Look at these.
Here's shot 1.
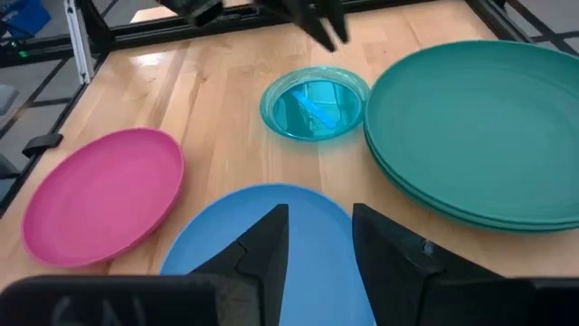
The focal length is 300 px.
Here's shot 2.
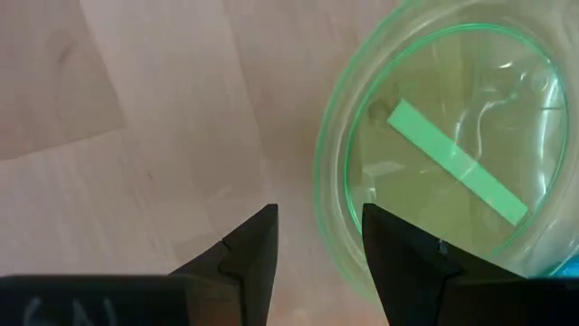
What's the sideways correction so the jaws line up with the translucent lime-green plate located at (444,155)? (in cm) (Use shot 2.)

It comes to 6.2 centimetres right.

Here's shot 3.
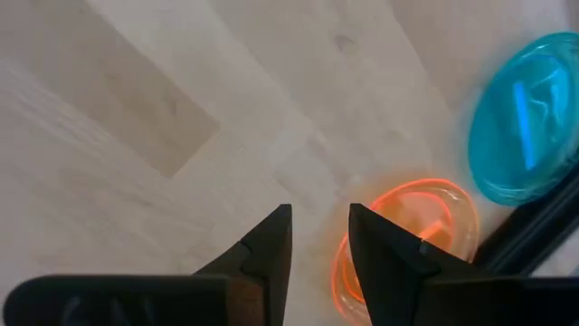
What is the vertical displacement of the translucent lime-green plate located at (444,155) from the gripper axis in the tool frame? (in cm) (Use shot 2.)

Looks like 1.1 centimetres up.

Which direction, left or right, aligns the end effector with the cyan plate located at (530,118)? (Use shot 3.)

The cyan plate located at (530,118)? right.

